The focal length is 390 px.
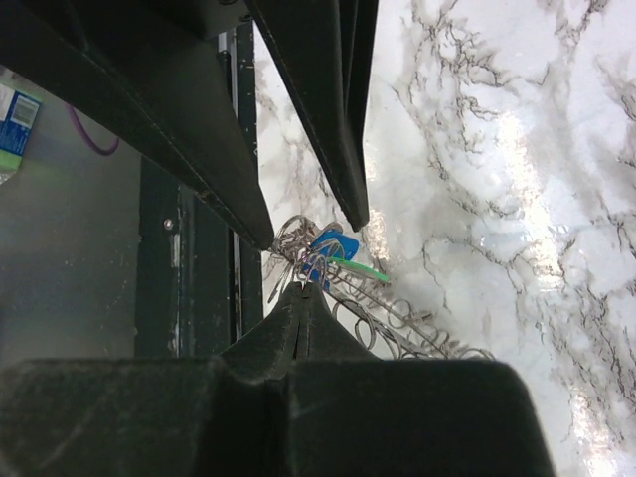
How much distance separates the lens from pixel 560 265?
256 millimetres

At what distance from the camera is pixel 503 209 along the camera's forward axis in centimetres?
27.9

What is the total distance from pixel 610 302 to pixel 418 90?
210 mm

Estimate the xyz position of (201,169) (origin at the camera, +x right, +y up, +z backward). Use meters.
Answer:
(-0.034, 0.020, -0.111)

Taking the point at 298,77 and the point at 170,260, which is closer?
the point at 298,77

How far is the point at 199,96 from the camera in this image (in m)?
0.12

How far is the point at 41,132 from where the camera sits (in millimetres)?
585

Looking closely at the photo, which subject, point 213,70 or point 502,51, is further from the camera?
point 502,51

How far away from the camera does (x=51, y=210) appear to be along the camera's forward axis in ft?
1.74

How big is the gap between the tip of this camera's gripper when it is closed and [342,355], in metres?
0.07

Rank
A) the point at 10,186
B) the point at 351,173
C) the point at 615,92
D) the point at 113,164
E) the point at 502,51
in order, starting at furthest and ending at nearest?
the point at 10,186 → the point at 113,164 → the point at 502,51 → the point at 615,92 → the point at 351,173

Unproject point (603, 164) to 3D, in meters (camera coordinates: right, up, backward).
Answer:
(0.189, 0.051, -0.257)

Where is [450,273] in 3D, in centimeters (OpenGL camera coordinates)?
(9.5, -2.4, -28.6)

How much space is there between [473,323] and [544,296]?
0.05 m

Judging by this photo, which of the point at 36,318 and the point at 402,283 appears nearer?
the point at 402,283

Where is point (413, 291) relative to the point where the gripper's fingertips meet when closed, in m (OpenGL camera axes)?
(0.076, -0.019, -0.146)

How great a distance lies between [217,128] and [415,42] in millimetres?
279

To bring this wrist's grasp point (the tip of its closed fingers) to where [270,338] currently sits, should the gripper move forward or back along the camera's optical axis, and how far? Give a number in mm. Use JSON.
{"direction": "back", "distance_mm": 58}

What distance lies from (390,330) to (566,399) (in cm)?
11.8

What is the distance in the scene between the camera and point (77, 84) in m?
0.09

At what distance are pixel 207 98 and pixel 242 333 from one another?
273 mm

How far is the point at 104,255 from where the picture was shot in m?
0.46

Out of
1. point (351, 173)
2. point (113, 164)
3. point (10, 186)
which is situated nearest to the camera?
point (351, 173)

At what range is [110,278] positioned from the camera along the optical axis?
44.6 centimetres

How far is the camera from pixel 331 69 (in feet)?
0.29

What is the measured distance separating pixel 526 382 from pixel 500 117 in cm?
18.9

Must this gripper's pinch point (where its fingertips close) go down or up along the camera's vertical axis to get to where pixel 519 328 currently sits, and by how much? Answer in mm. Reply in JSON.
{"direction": "down", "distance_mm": 39}
